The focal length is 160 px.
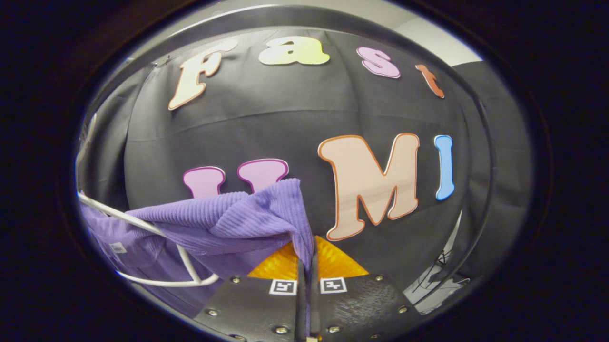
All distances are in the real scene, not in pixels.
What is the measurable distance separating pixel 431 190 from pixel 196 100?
2.863 ft

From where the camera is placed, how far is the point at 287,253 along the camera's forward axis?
102 mm

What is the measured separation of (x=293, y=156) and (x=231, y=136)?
0.177 meters

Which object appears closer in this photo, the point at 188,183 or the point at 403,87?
the point at 188,183

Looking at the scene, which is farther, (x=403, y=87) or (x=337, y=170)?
(x=403, y=87)

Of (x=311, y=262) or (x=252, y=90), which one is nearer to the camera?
(x=311, y=262)

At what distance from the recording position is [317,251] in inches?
4.19

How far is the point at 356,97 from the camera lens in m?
0.382

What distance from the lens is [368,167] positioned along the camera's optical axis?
0.358 metres

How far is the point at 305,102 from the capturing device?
363 mm

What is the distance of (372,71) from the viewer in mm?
405

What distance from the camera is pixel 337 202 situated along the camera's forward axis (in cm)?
35.5

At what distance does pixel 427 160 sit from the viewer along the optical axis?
0.408 m

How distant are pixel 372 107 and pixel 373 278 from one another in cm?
47.1

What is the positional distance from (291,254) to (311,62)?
57.5cm

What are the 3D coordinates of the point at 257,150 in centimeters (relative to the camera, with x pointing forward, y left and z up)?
(35.4, 12.0, 6.8)

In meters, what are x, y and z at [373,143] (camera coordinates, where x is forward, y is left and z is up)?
(0.376, -0.183, 0.098)

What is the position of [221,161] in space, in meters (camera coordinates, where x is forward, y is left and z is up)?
(0.346, 0.218, 0.038)

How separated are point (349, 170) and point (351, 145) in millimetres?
68

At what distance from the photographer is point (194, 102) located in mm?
326

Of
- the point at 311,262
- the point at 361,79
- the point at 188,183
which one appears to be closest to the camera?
the point at 311,262

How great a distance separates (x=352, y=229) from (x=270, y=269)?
34.2 cm

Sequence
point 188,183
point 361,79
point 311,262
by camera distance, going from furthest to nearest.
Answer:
1. point 361,79
2. point 188,183
3. point 311,262
